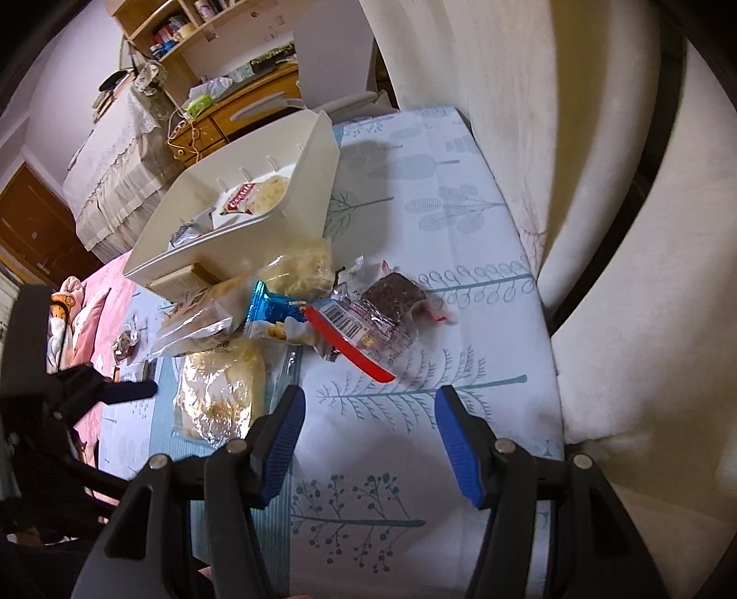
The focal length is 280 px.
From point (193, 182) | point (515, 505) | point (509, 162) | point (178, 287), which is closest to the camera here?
point (515, 505)

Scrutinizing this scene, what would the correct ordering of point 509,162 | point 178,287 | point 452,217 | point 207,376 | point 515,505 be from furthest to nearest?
point 178,287 → point 452,217 → point 207,376 → point 509,162 → point 515,505

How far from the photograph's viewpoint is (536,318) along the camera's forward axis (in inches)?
7.57

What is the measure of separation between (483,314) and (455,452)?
0.470ft

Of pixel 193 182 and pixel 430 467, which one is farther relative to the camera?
pixel 193 182

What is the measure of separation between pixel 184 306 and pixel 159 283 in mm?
100

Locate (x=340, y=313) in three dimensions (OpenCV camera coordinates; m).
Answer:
(-0.022, -0.003, 0.215)

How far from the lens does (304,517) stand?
17.4 cm

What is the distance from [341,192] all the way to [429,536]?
1.181 feet

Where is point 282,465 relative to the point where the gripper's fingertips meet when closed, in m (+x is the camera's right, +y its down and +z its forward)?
(-0.031, 0.013, -0.047)

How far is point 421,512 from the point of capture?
157mm

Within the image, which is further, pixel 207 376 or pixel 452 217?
pixel 452 217

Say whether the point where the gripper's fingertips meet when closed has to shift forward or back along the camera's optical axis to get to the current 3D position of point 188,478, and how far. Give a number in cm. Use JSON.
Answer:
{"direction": "back", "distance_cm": 6.7}

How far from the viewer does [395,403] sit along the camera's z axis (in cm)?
19.8

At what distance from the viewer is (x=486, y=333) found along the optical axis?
20.1cm

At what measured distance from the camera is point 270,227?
8.65 inches

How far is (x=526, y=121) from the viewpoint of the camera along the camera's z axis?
0.107 metres

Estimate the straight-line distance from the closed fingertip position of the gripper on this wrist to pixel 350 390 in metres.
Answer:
0.087

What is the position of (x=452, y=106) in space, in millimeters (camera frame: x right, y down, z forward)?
(141, -361, 370)

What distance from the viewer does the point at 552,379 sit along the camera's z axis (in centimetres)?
16.9

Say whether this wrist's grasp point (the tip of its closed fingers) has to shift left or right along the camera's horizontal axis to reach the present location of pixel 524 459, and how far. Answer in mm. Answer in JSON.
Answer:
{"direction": "right", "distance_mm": 45}

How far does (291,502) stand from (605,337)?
235 mm

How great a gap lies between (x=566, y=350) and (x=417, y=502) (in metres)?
0.143

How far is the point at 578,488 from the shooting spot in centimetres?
5.1

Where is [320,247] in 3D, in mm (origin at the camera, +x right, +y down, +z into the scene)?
(-43, -61, 238)

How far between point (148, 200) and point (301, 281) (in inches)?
65.36

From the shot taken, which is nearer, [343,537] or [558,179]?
[558,179]
